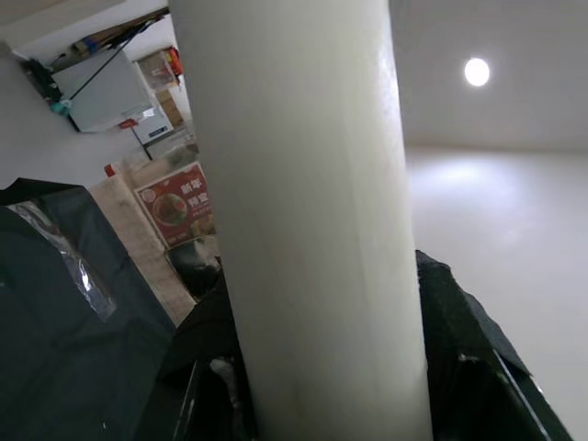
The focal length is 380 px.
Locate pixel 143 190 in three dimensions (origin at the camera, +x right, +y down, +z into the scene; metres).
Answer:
(-0.406, -0.077, 0.992)

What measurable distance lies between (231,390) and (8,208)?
45.9cm

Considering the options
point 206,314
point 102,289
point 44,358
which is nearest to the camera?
point 206,314

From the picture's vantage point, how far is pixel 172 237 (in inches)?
40.65

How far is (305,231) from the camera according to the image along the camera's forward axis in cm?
5.4

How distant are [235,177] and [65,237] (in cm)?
52.8

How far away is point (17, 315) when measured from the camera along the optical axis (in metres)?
0.331

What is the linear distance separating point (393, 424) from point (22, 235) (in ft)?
1.524

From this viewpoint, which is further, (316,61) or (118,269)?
(118,269)

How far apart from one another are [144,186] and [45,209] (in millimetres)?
523

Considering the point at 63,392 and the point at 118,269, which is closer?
the point at 63,392

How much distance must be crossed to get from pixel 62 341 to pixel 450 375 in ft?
1.364

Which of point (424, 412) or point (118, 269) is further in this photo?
point (118, 269)

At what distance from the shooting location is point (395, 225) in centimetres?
5.6

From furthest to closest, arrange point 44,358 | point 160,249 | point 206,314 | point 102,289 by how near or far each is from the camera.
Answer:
point 160,249, point 102,289, point 44,358, point 206,314

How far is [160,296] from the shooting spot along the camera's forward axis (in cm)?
100.5

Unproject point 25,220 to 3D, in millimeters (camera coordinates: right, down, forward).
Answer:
(-309, 0, 422)

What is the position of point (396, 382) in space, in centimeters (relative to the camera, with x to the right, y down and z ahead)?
(1.6, 2.5, 5.7)

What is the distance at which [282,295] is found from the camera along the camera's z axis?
5.5 centimetres

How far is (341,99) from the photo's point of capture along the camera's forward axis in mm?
52

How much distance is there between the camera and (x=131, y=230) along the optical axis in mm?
958

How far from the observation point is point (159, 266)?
99.5cm

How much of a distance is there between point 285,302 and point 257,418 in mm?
24
